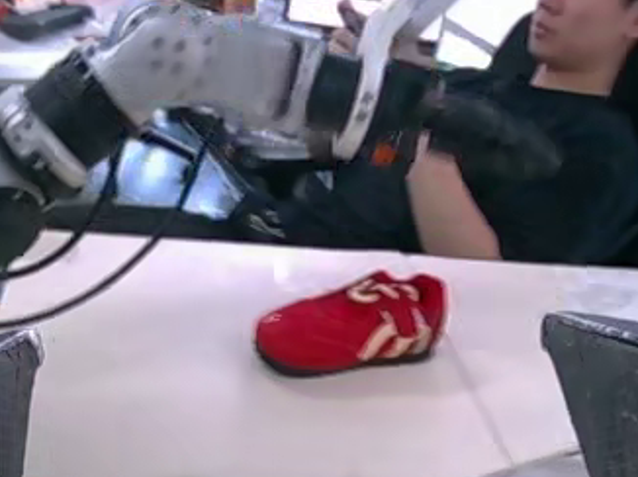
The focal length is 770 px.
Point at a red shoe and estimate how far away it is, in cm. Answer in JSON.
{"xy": [384, 319], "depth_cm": 60.3}
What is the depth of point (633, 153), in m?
0.983
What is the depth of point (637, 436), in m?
0.080
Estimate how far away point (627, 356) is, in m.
0.082
